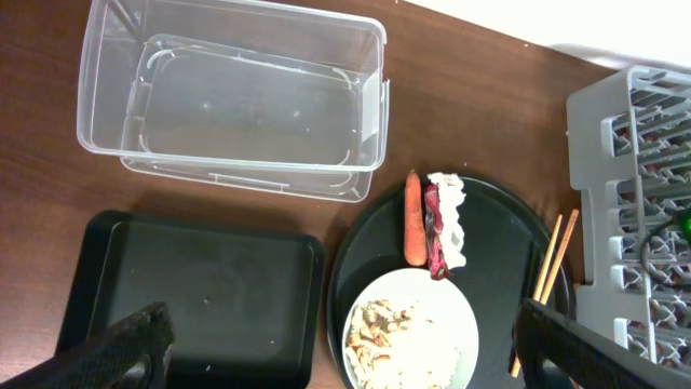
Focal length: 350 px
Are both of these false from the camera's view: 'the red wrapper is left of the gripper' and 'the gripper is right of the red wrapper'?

yes

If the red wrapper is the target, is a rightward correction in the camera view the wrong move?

no

